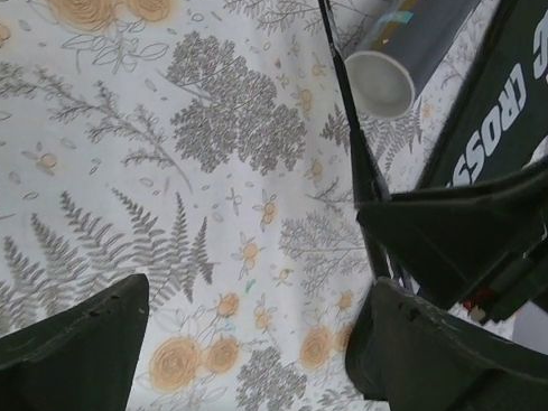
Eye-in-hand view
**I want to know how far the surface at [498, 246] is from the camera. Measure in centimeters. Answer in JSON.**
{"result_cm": 22.9}

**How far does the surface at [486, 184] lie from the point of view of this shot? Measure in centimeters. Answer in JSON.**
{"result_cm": 26.3}

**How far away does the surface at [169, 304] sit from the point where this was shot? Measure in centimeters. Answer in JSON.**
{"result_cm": 29.2}

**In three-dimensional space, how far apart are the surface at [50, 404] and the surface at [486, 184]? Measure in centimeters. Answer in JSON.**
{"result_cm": 25.5}

